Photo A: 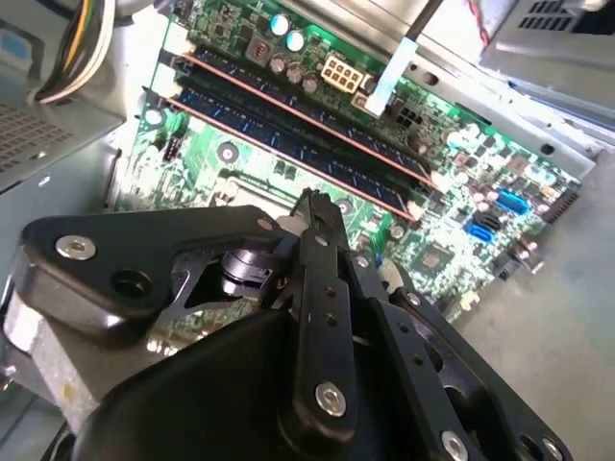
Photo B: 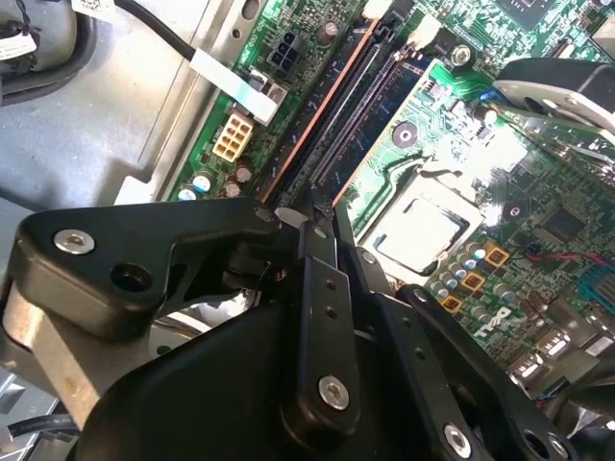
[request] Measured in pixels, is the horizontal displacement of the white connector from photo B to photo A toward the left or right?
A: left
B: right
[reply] B
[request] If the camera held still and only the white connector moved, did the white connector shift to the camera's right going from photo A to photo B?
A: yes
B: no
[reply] B
